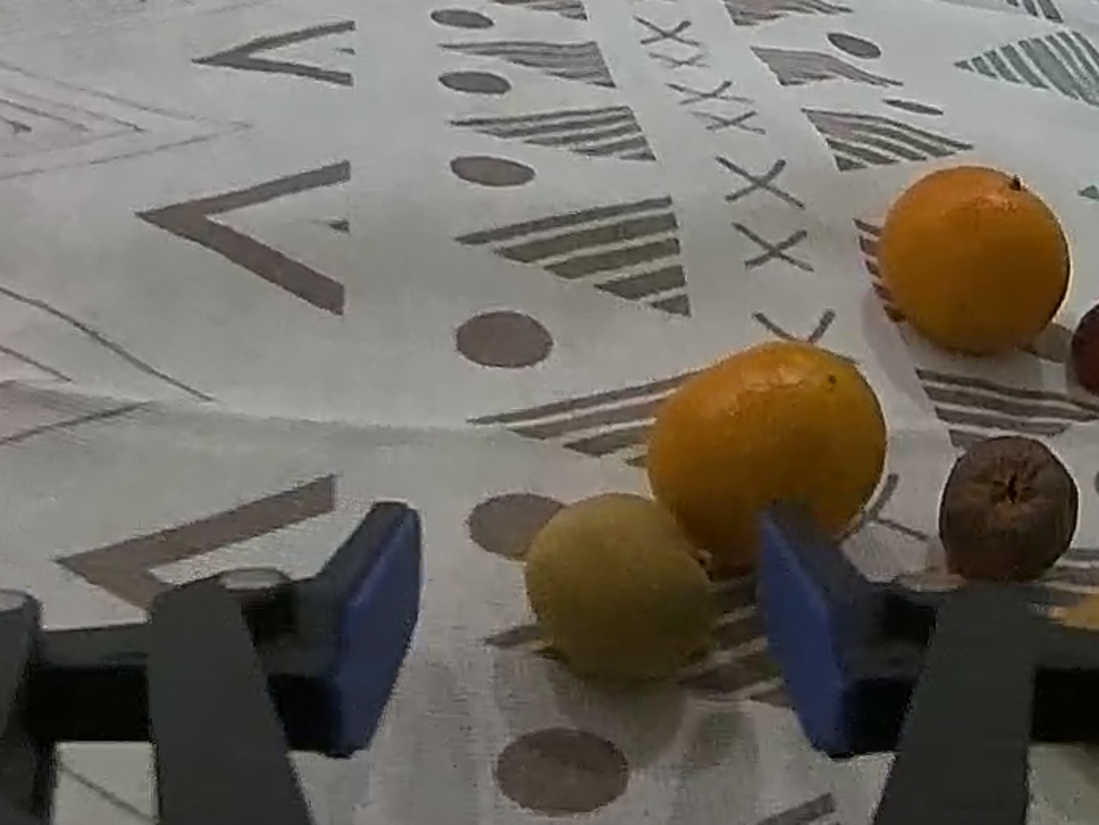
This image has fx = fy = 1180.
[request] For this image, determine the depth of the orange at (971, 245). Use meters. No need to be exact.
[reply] Maybe 0.24 meters.
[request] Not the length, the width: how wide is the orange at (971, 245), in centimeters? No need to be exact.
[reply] I'd estimate 4 centimeters.
